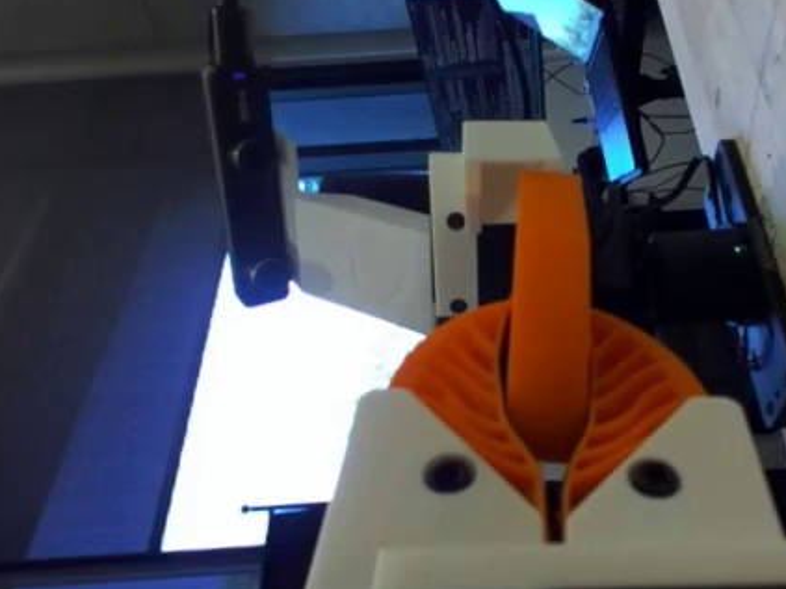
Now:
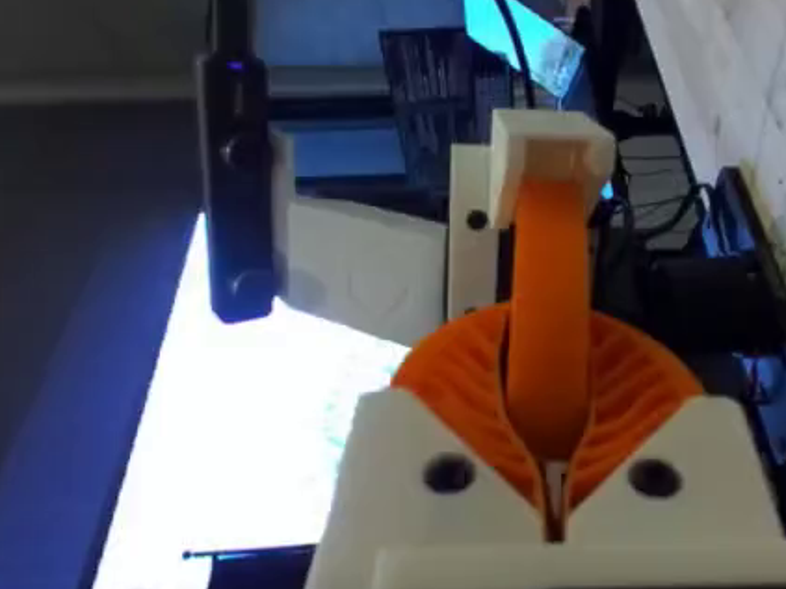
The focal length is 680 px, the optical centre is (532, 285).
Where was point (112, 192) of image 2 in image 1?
[159, 166]
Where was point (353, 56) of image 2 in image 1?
[383, 21]
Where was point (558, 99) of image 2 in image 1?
[581, 61]
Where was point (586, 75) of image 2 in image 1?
[605, 38]
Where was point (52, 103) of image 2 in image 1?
[98, 80]
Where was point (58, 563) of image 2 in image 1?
[129, 517]
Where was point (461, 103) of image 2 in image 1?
[490, 66]
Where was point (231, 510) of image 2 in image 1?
[284, 467]
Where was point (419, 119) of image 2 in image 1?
[448, 84]
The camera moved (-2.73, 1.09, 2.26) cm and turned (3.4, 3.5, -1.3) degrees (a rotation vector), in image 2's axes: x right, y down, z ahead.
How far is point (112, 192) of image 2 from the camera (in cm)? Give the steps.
In image 1: (159, 166)
Lens distortion: small
Without the rotation = (159, 166) rotated by (-3.4, -3.5, 1.3) degrees = (109, 195)
Shift in x = 109 - 112 = -3 px, too small to triangulate
Depth ~ 336.3 cm
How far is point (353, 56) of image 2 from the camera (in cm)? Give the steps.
In image 1: (383, 21)
Lens distortion: small
Without the rotation = (383, 21) rotated by (-3.4, -3.5, 1.3) degrees = (348, 59)
Shift in x = 348 - 353 = -5 px, too small to triangulate
Depth ~ 372.2 cm
